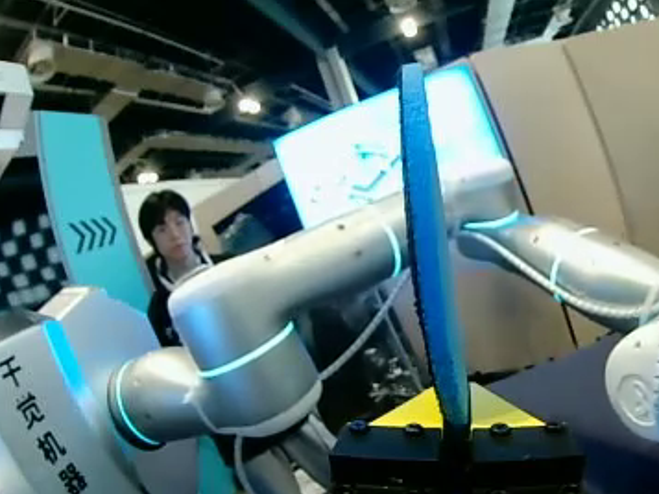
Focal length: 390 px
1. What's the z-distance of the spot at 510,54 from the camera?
About 1.73 metres.
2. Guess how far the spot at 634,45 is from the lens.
About 1.56 metres.
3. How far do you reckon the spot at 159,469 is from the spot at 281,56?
About 5.93 metres.
